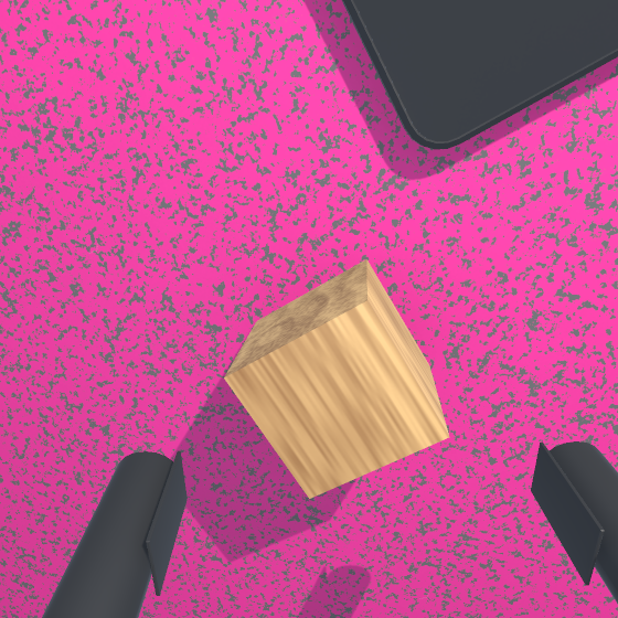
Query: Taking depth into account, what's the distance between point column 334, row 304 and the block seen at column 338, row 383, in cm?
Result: Straight line: 2.0 cm.
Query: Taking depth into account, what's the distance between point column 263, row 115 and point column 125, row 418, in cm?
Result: Straight line: 11.3 cm.
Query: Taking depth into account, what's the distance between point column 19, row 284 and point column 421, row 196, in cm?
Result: Straight line: 13.1 cm.
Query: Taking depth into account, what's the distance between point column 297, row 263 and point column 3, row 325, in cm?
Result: Straight line: 10.3 cm.
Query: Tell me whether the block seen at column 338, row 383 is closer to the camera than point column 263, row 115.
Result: Yep
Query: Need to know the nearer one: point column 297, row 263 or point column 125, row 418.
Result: Point column 297, row 263 is closest.
